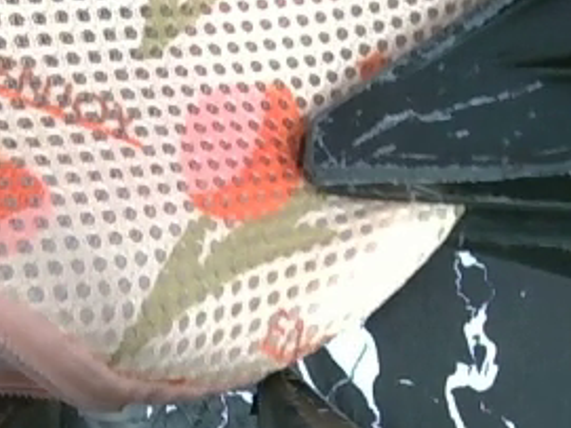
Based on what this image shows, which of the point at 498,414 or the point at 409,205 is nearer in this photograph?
the point at 409,205

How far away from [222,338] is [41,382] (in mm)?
27

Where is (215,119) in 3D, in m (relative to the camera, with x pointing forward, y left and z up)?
(0.127, 0.011, 0.014)

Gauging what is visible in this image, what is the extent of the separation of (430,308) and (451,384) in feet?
0.073

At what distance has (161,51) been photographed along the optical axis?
0.406 ft

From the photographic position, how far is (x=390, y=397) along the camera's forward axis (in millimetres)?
218

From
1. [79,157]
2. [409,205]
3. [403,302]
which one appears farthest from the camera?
[403,302]

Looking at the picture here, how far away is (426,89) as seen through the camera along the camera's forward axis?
5.30 inches

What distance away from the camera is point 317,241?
13.2cm

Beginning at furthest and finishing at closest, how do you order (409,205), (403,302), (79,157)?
(403,302) → (409,205) → (79,157)

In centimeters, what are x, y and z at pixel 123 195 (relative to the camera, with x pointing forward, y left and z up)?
(11.7, 2.3, 0.3)

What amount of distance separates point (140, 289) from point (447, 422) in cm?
13.8

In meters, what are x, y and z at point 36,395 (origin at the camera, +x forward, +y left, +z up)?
(0.121, 0.038, -0.028)

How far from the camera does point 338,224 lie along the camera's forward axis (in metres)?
0.135

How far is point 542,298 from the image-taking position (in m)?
0.251

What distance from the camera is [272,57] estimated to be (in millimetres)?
133

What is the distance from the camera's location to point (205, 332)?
120 mm

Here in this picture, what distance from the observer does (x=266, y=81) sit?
0.433 ft

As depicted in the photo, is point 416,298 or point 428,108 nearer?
point 428,108
